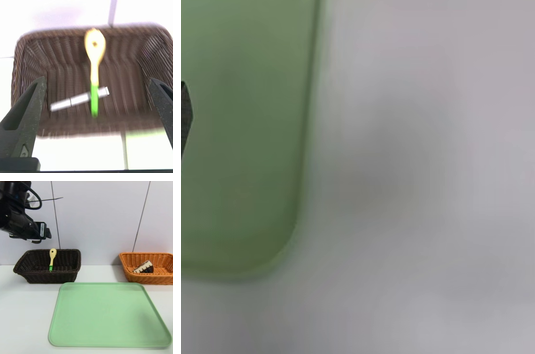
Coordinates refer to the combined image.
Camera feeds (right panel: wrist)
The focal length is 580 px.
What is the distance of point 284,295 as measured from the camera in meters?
0.285

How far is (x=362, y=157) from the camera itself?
0.294 m

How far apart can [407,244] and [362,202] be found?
1.17 inches

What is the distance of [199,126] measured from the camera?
0.300m

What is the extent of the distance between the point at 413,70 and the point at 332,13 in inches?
2.18

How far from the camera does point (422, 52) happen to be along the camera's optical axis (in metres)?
0.302

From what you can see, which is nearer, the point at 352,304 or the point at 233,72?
the point at 352,304

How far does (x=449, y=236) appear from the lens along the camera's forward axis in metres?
0.285

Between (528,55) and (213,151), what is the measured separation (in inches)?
6.79

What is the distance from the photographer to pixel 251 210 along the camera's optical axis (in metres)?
0.291

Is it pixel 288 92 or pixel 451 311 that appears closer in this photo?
pixel 451 311

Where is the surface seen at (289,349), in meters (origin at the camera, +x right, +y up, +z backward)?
(-0.033, -0.081, -0.280)

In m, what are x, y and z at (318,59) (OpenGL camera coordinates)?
(-0.021, 0.063, -0.303)

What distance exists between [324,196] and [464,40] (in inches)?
4.36

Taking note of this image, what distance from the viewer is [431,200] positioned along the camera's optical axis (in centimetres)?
28.9

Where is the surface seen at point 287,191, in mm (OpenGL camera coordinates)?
(-36, -7, -292)

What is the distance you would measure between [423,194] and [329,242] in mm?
53

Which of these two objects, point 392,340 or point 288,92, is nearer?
point 392,340

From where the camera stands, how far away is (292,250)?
0.945ft

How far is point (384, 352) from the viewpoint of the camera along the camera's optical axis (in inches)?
10.94

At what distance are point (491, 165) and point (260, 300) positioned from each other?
13.2cm
